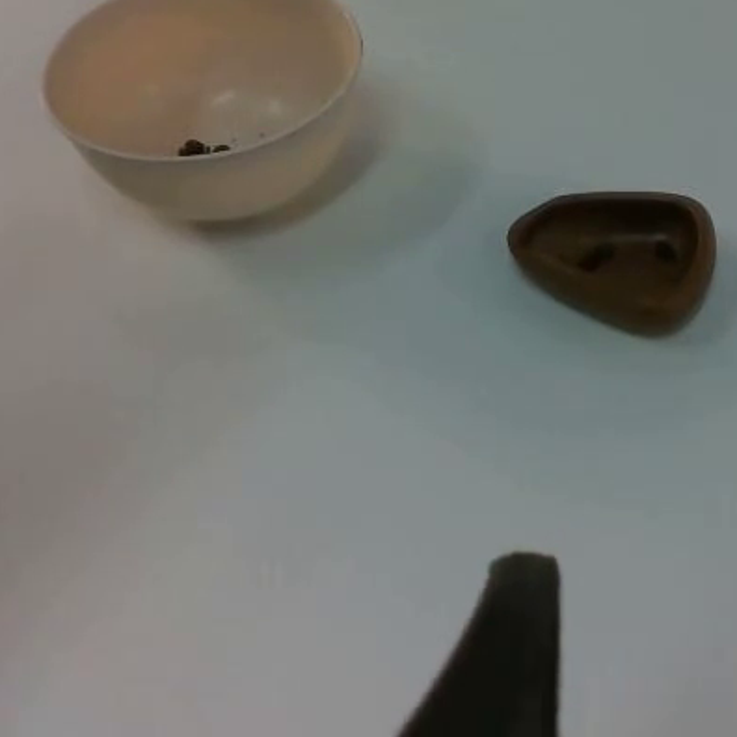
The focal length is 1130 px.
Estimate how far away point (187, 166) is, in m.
0.491
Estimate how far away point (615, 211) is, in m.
0.531
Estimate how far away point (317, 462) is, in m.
0.466
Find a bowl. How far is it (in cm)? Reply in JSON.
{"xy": [233, 66], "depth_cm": 59.9}
